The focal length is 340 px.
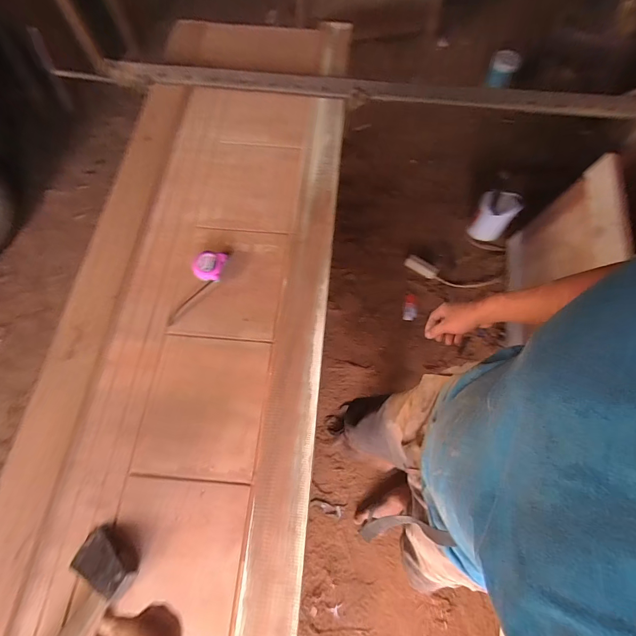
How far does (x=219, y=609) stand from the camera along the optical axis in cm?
54.8

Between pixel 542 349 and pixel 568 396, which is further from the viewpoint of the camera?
pixel 542 349

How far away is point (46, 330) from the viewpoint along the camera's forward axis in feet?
6.124

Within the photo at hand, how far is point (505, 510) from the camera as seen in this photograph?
263 mm

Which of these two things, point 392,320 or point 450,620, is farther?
point 392,320

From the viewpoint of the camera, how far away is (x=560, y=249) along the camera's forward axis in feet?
4.643

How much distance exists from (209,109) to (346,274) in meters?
0.928

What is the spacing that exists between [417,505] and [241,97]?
1.173 m

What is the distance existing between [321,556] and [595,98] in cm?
168.4

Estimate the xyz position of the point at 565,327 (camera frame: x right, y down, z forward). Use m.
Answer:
(0.190, 0.008, 0.257)

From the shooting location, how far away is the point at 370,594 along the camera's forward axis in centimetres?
117.0

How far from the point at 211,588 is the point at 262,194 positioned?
2.793 feet

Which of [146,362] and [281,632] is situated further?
[146,362]

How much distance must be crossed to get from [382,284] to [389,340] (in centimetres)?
30.6

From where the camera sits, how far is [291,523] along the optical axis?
0.590 meters

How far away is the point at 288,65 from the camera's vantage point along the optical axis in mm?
1310

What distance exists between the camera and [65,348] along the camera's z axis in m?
0.746

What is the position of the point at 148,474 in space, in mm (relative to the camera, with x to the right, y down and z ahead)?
(-321, 298, 642)

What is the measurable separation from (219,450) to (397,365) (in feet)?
3.395

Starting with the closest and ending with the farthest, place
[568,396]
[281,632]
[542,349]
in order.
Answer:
[568,396], [542,349], [281,632]

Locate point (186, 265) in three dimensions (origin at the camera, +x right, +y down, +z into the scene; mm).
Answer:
(-313, -125, 832)

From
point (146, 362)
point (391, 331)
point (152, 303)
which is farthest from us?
point (391, 331)

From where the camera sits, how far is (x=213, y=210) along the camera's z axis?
88.0 cm
